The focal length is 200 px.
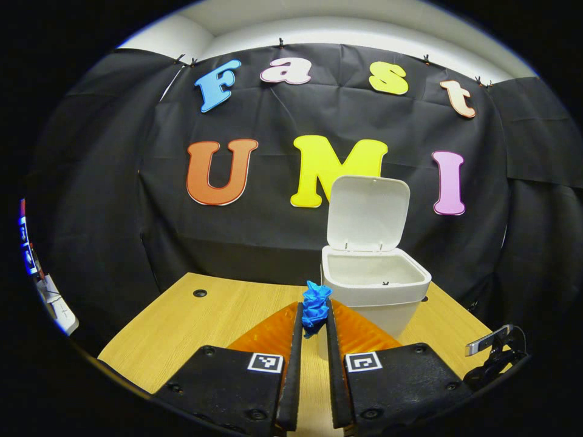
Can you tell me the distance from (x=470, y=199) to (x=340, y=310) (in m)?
0.833

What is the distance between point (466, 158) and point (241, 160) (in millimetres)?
892

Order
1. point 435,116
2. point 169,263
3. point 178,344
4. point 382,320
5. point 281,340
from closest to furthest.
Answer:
point 281,340
point 382,320
point 178,344
point 435,116
point 169,263

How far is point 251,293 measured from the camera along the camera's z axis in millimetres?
596

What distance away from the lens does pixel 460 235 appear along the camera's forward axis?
0.581 metres

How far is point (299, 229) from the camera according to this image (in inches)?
26.62

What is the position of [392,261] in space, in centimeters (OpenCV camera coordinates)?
(23.0, 11.4, 39.5)

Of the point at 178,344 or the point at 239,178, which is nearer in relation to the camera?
the point at 178,344

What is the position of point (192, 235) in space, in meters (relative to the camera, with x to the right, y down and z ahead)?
(-0.397, 0.074, 0.699)

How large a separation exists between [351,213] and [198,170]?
1.910 feet

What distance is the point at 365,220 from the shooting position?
1.321 feet

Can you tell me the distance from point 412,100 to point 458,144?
0.287 metres

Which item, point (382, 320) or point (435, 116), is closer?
point (382, 320)

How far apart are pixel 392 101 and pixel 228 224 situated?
845 mm

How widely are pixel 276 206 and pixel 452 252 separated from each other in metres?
0.754

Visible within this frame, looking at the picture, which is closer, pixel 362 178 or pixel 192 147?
pixel 362 178

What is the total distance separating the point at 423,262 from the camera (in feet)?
2.084

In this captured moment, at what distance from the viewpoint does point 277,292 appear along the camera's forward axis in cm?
61.0

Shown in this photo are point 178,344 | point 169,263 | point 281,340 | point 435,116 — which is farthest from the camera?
point 169,263

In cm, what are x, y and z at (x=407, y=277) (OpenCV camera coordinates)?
(23.1, 13.7, 32.5)

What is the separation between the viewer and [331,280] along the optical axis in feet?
0.826

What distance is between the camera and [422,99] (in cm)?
53.6

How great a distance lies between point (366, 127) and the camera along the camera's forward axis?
24.04 inches
